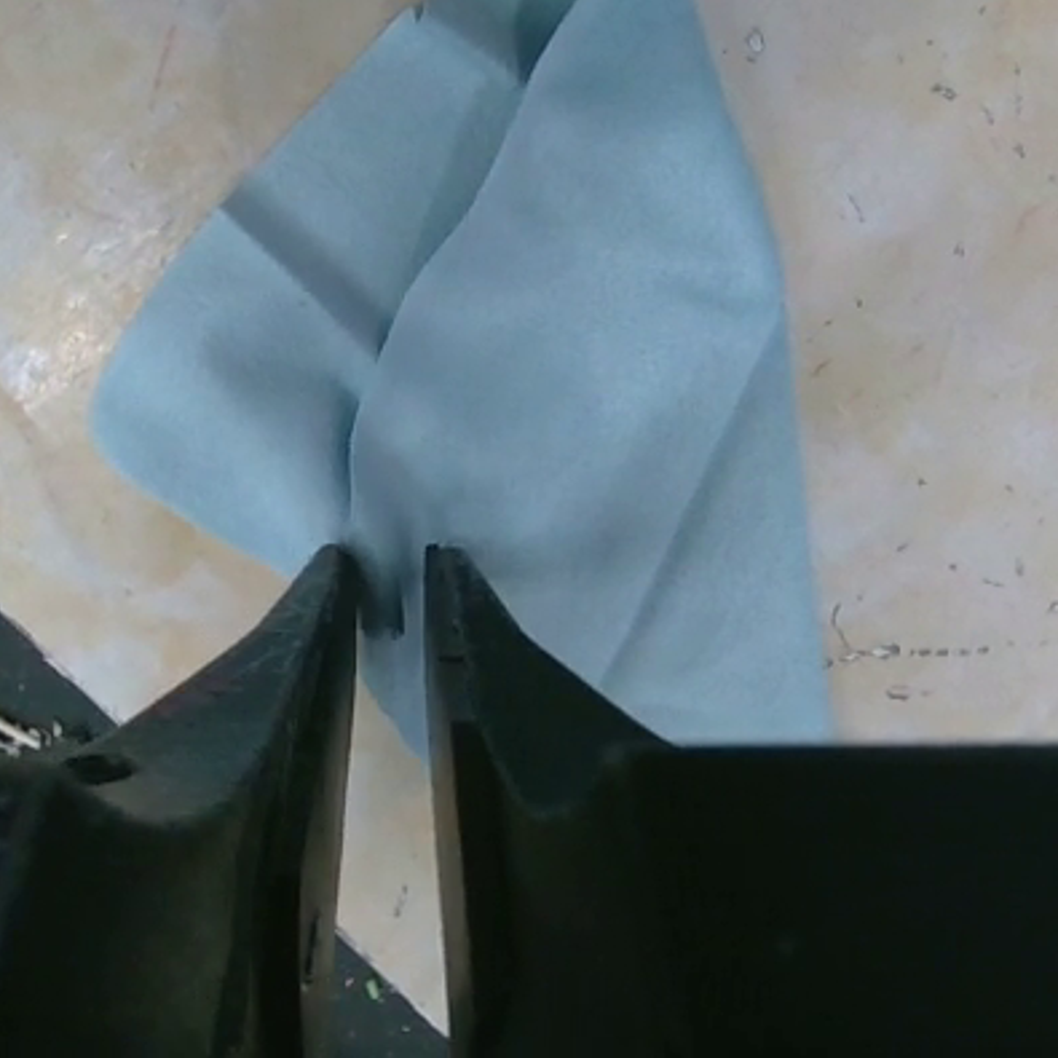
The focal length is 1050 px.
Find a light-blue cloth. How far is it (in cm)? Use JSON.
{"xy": [478, 322], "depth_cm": 14.5}
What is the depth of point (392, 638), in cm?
15.4
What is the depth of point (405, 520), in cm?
15.0
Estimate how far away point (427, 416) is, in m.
0.147
